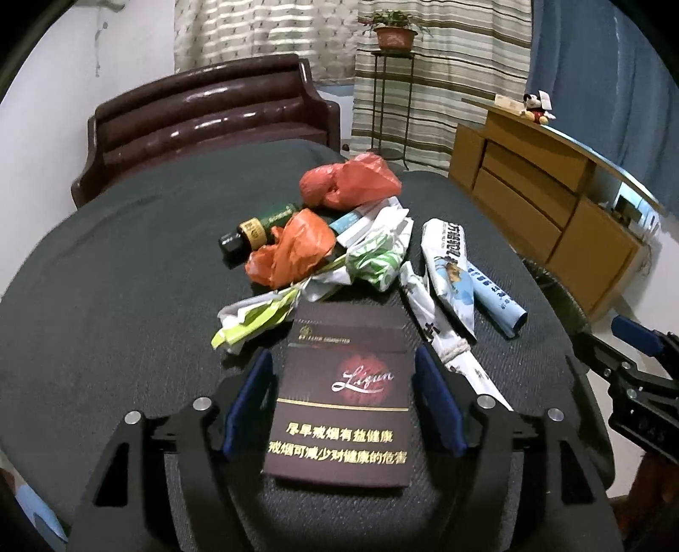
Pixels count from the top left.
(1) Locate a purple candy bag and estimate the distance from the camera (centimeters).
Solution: The camera can't see the purple candy bag from here.
(2) Does this frame include the flat maroon cigarette pack?
Solution: yes
(3) In this picture, how far from the camera is point (371, 67)?
Solution: roughly 144.1 cm
(4) Point (326, 254) is how far from the camera?
Solution: roughly 13.8 cm
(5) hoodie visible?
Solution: no
